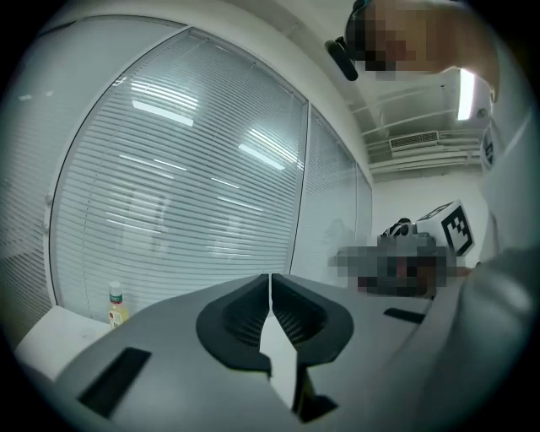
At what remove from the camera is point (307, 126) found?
80.3cm

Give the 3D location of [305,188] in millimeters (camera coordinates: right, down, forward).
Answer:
(220, -161, 762)

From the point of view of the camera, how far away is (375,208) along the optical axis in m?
1.904

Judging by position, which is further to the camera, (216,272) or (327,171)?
(327,171)

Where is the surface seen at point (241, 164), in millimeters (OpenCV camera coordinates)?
(-123, -218, 520)

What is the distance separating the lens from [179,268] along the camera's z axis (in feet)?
1.202

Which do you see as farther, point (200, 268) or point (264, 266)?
point (264, 266)

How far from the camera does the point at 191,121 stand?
0.382 meters

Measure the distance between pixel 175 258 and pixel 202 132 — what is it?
0.476 m

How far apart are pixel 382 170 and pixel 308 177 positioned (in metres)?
2.045

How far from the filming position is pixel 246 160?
21.09 inches

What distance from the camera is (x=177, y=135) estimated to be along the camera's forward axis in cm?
35.6

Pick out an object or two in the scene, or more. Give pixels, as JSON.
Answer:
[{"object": "ceiling strip light", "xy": [464, 83]}]

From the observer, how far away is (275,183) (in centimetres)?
63.4

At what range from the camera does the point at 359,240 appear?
1.410m

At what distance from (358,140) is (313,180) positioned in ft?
5.671

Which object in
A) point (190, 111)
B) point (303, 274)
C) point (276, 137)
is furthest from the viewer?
point (303, 274)

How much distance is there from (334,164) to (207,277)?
4.086ft
